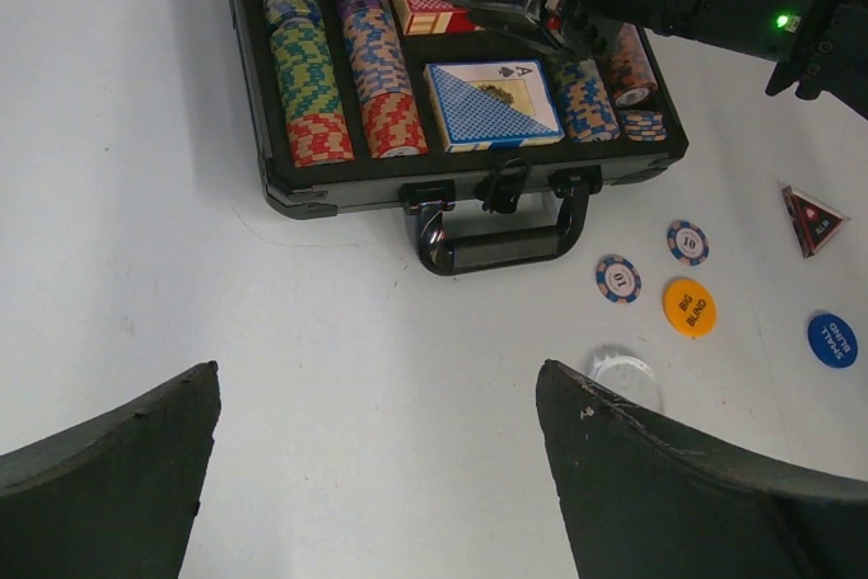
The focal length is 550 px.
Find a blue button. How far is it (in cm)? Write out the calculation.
Position in the image: (833, 341)
Edge pixels: (833, 314), (833, 367)
Apparent span = 367 - 314 = 53 px
Actual span ≈ 4.8 cm
Distance = focal length × actual span / apparent span = 550 × 4.8 / 53 = 49.8 cm
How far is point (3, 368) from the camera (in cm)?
32.5
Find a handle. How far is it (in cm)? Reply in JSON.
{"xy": [455, 257], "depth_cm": 39.2}
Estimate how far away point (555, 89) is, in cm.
41.0
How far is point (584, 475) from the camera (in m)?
0.112
